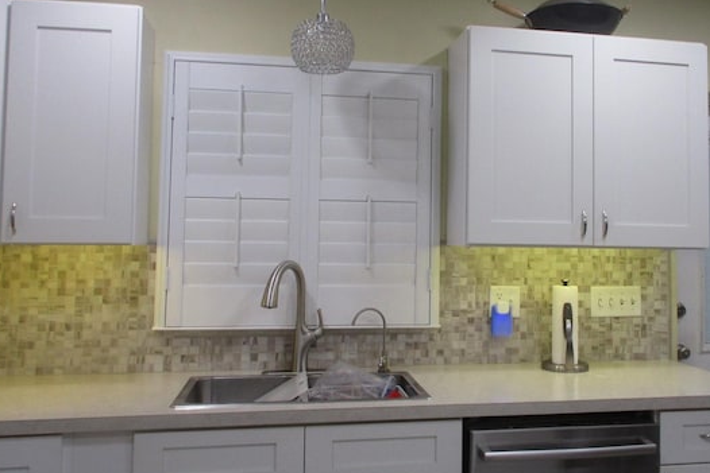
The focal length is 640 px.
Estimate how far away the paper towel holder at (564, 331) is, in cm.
233.0
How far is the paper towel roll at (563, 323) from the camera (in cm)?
235.0
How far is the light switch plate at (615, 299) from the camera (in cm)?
252.9
